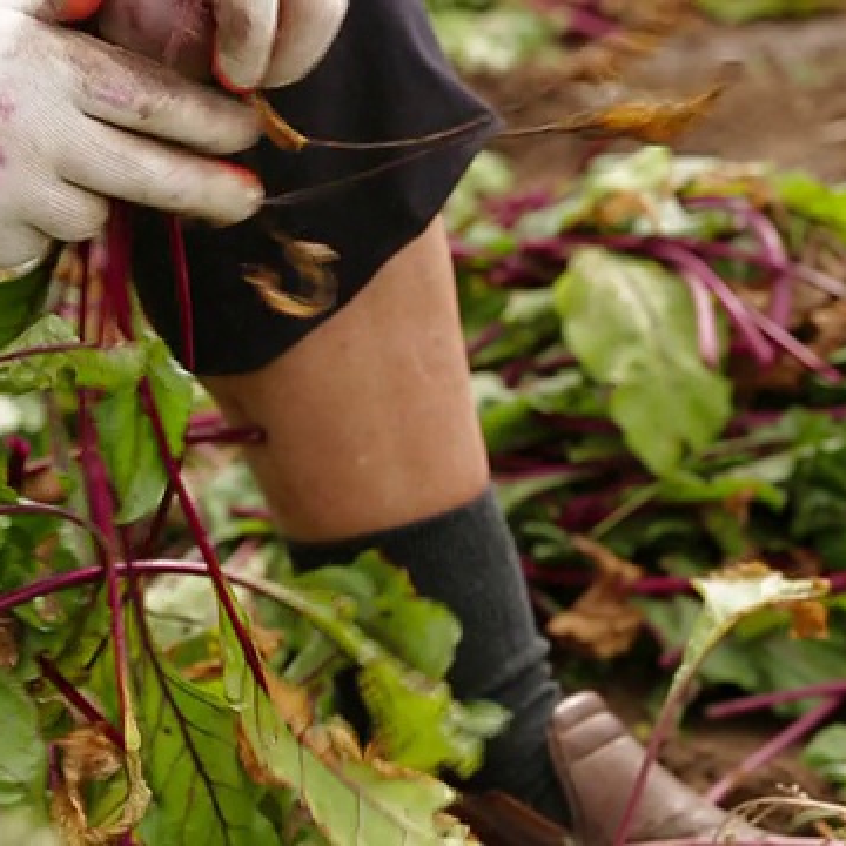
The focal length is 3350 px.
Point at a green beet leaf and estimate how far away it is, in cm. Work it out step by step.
Location: (403, 694)
Edge pixels: (273, 586), (478, 764)
Span in the image = sqrt((478 - 273)**2 + (764 - 586)**2) = 271 px
Physical span ~ 11.4 cm
Distance = focal length * physical span / span in the image = 3350 * 11.4 / 271 = 140.9 cm
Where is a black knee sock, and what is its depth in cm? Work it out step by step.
Location: (487, 638)
Edge pixels: (419, 522), (567, 818)
Span in the image = sqrt((567 - 419)**2 + (818 - 522)**2) = 331 px
Physical span ~ 15.8 cm
Distance = focal length * physical span / span in the image = 3350 * 15.8 / 331 = 159.9 cm
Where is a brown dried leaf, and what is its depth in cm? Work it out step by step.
Location: (638, 118)
Edge pixels: (504, 137), (729, 85)
Span in the image = sqrt((729 - 504)**2 + (137 - 85)**2) = 231 px
Physical span ~ 9.0 cm
Distance = focal length * physical span / span in the image = 3350 * 9.0 / 231 = 130.5 cm
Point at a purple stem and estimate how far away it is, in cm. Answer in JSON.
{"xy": [10, 602], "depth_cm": 135.6}
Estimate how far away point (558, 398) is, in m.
1.975
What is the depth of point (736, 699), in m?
1.816
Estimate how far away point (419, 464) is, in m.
1.559
